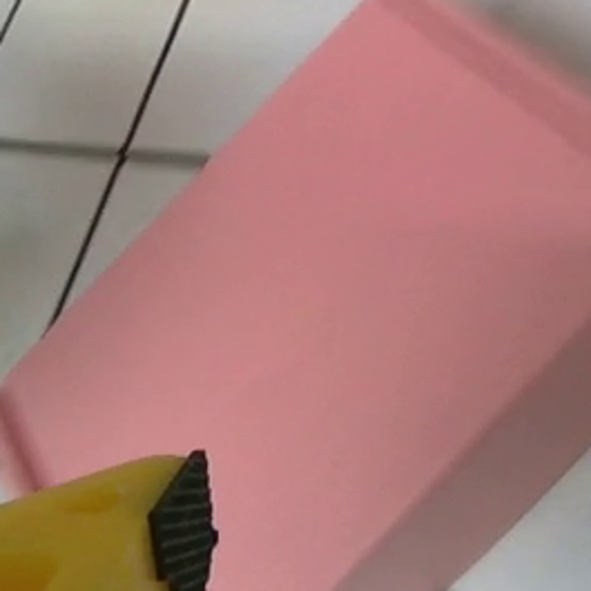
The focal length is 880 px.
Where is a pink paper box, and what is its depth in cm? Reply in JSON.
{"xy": [407, 297], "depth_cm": 18.0}
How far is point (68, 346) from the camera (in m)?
0.218
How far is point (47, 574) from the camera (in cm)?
6.7
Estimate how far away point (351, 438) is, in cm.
17.2
